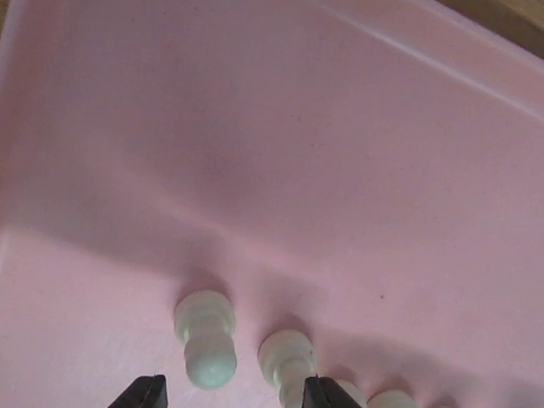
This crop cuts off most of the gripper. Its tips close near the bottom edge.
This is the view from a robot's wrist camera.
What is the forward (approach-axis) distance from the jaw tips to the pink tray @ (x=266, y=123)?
4.3 cm

